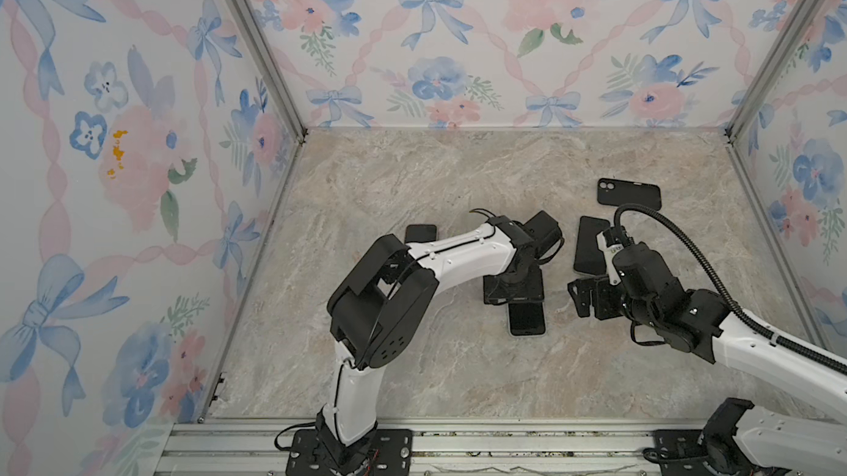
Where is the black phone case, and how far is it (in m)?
(647, 196), 1.103 m
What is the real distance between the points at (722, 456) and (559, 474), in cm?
24.9
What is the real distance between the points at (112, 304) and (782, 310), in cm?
116.2
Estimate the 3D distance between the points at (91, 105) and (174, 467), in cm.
58.6
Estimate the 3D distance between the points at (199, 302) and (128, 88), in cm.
40.7
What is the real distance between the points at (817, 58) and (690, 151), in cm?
34.0
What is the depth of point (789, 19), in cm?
100.2
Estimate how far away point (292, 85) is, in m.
1.153
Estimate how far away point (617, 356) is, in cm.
86.5
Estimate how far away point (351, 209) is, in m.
1.073
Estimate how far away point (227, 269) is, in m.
0.951
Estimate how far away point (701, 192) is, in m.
1.114
